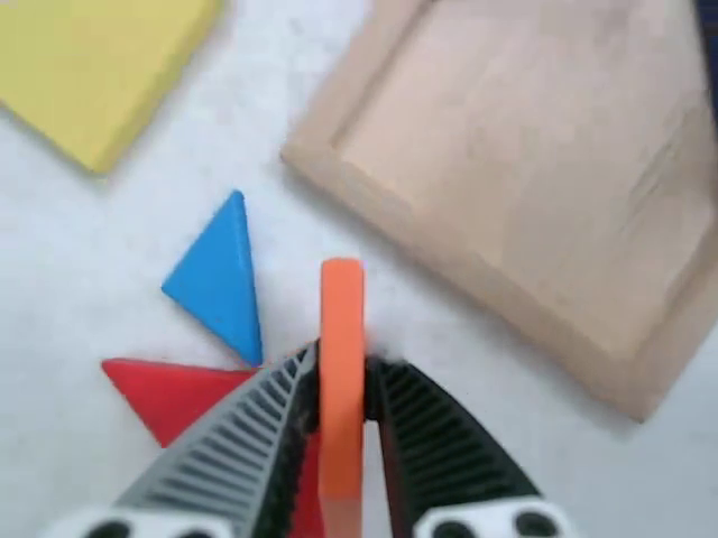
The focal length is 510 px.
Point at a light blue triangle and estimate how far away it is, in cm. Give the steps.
Pixel: (219, 281)
Opposite edges: (162, 288), (254, 277)
Apparent size = sqrt((254 - 162)^2 + (288 - 277)^2) = 93 px
Physical size: about 2.7 cm
Depth = focal length * physical size / apparent size = 510 * 2.7 / 93 = 14.8 cm
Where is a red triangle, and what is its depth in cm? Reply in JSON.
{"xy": [169, 392], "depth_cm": 14.1}
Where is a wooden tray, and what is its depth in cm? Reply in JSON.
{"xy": [449, 263], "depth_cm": 14.6}
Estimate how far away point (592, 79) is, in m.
0.144
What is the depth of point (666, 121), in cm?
14.3
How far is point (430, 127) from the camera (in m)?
0.146
